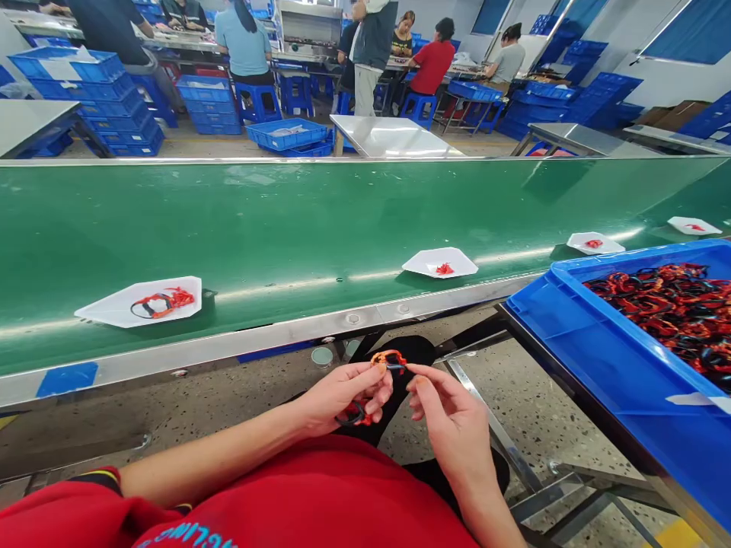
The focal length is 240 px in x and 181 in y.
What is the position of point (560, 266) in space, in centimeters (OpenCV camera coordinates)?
(26.1, -1.2, 32.6)

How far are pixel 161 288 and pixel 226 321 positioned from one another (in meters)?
0.106

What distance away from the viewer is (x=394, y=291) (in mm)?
392

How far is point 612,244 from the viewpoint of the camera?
0.565 metres

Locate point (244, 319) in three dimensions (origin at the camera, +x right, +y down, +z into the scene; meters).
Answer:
(-0.168, 0.085, 0.325)

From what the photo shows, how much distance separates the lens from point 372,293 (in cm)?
38.0

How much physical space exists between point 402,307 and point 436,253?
0.519 ft

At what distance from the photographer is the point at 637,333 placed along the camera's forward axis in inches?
10.32

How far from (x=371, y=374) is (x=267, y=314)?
6.92 inches

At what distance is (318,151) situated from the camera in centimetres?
223.5

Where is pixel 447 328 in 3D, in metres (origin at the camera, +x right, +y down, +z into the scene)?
(0.402, 0.353, 1.174)

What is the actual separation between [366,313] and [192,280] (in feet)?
0.840

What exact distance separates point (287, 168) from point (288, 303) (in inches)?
20.49

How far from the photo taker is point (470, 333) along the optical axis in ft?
1.699

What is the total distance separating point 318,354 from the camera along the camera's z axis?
0.816m

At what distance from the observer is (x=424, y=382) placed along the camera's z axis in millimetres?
254

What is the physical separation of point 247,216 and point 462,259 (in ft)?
1.434

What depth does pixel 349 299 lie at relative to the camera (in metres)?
0.364
